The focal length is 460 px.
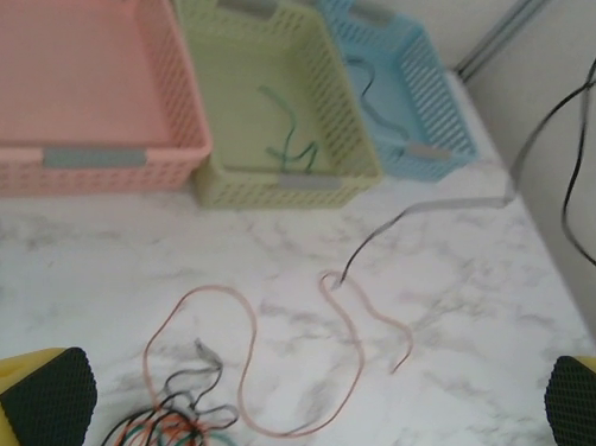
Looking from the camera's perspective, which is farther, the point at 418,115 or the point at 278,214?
the point at 418,115

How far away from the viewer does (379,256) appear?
0.59 metres

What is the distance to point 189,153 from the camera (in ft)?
1.43

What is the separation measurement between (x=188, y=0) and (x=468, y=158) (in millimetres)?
429

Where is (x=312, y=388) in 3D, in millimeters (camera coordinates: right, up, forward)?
(15, -167, 463)

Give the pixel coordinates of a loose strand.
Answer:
(295, 433)

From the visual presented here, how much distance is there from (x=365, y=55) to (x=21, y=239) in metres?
0.61

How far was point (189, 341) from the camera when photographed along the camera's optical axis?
433 mm

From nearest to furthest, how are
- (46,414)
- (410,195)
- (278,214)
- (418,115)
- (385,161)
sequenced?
(46,414)
(278,214)
(385,161)
(410,195)
(418,115)

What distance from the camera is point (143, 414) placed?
38.4cm

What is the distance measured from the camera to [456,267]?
0.65 m

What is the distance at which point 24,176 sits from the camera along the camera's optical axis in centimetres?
39.7

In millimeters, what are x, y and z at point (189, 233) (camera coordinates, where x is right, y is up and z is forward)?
(-113, -11, 489)

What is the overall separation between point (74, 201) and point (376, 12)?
0.56 m

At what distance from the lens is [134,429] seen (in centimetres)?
35.7

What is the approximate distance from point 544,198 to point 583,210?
77 mm

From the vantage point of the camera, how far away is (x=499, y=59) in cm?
93.4

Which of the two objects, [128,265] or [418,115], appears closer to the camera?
[128,265]
